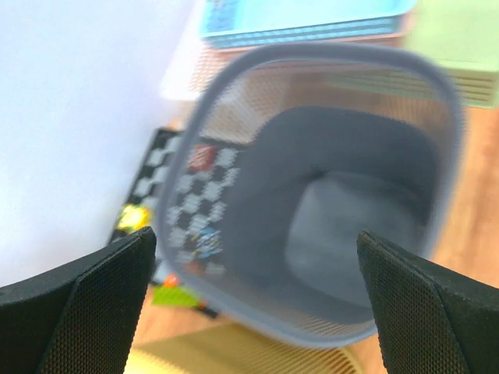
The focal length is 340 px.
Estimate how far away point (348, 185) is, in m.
0.56
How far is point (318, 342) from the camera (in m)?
0.23
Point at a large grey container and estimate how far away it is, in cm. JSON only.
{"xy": [337, 160], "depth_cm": 54.9}
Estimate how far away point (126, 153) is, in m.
0.72
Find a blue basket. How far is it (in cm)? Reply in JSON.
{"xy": [242, 17], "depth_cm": 58.4}
